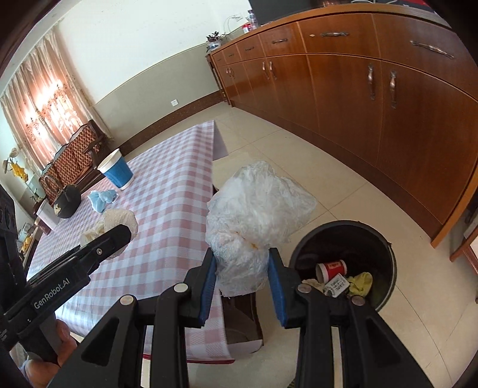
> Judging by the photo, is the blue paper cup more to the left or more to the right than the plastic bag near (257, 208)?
left
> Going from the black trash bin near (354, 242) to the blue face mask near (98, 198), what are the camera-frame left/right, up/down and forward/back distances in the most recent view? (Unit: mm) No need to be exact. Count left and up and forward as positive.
(628, 113, -66)
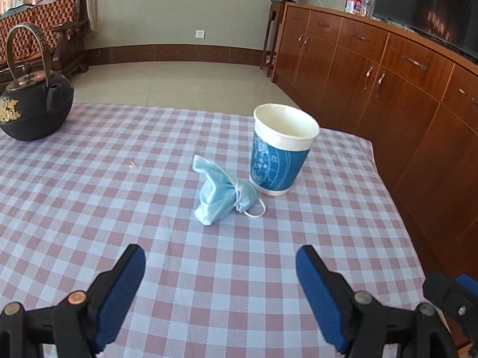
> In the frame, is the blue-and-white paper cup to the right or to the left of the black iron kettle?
right
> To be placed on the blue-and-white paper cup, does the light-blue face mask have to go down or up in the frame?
up
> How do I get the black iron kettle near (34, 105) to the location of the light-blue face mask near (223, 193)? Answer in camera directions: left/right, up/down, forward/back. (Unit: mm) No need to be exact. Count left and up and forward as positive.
(-274, -124, -55)
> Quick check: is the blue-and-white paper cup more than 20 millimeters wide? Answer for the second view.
Yes.
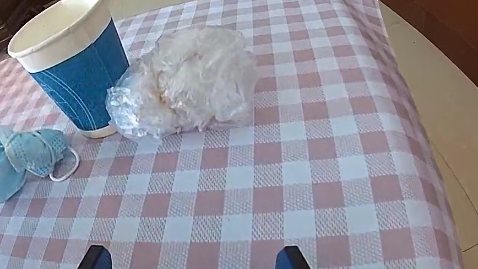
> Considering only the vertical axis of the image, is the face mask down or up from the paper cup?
down
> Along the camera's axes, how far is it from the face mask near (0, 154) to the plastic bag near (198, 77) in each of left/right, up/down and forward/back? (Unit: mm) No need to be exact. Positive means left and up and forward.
(-129, 38, -26)
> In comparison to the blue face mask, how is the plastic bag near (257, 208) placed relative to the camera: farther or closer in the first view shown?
closer
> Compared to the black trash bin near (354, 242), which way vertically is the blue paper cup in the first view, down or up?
up
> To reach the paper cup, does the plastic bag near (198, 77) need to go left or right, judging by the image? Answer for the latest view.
left
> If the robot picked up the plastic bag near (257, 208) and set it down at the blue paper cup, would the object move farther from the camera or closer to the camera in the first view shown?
farther
